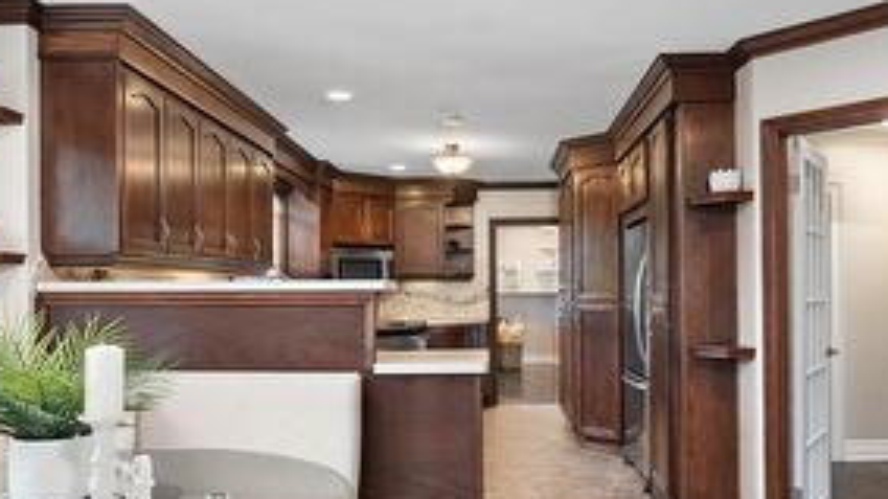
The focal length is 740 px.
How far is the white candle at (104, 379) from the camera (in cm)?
174.6
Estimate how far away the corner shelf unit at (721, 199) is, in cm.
364.1
